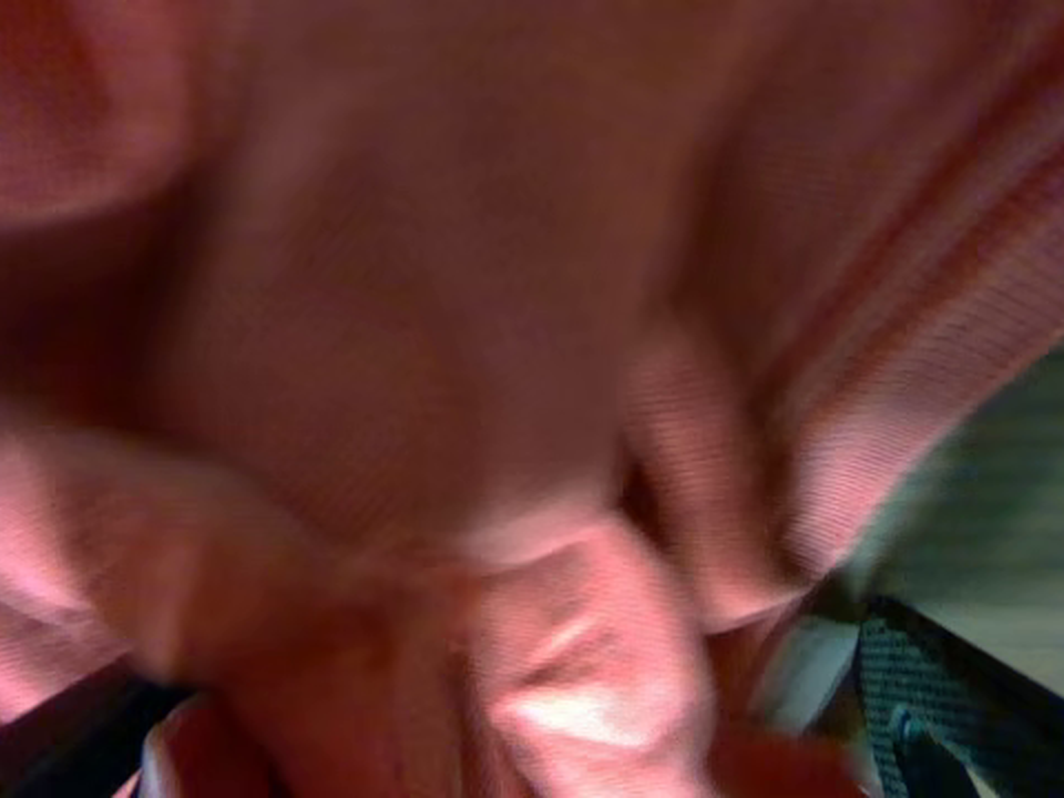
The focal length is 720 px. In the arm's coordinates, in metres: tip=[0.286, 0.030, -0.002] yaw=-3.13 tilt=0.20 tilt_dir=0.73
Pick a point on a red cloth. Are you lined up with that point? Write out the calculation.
Red cloth: at (322, 267)
Where the gripper would land: (543, 660)
Gap right in the image ≈ -0.023 m
Gap up in the image ≈ 0.052 m
Image right, in the arm's axes = (cos(yaw), sin(yaw)) = (cos(-3.13), sin(-3.13)) = (-1.000, -0.012)
Image up, in the arm's axes = (-sin(yaw), cos(yaw)) = (0.012, -1.000)
Move = gap right * image right + gap up * image up = -0.023 * (-1.000, -0.012) + 0.052 * (0.012, -1.000) = (0.024, -0.052) m
New position = tip + move = (0.286, 0.030) + (0.024, -0.052) = (0.310, -0.022) m
Length of the move = sqrt(0.024^2 + (-0.052)^2) = 0.057 m
Lined up (within 0.02 m)? 0.057 >= 0.02, so no
